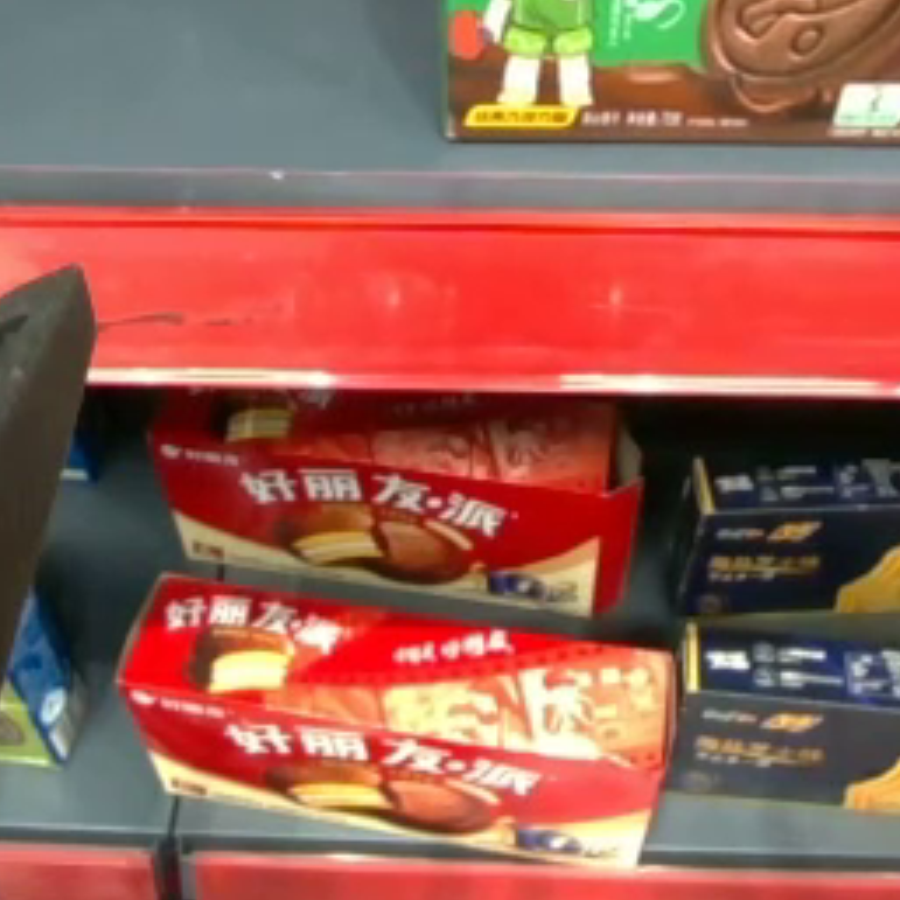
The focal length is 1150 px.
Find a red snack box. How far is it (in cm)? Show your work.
Pixel: (386, 719)
Edge pixels: (120, 678), (663, 765)
Apparent size = √((663 - 120)² + (765 - 678)²) = 550 px
True size ≈ 23.1 cm
Distance = focal length × true size / apparent size = 1150 × 23.1 / 550 = 48.3 cm
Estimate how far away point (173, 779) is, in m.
0.538
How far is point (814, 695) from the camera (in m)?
0.472
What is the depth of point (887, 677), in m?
0.482
